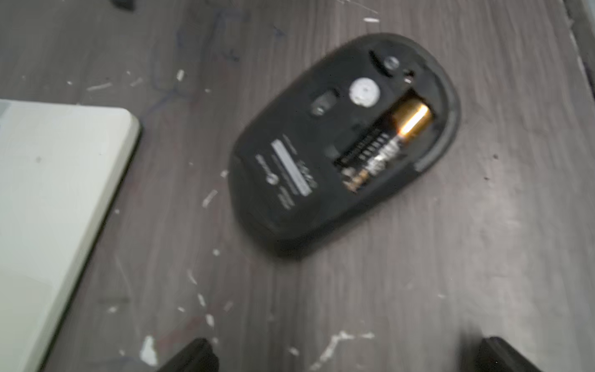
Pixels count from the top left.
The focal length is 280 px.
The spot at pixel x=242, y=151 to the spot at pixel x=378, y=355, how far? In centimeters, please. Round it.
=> Close to 9 centimeters.
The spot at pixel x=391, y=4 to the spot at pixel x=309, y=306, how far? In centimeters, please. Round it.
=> Close to 15 centimeters.
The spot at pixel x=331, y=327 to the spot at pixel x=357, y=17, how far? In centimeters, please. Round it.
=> Close to 15 centimeters.
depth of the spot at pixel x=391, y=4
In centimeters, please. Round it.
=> The depth is 15 centimeters.
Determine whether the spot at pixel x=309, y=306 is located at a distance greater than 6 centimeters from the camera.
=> yes
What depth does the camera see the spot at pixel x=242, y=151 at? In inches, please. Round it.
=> Its depth is about 5 inches.
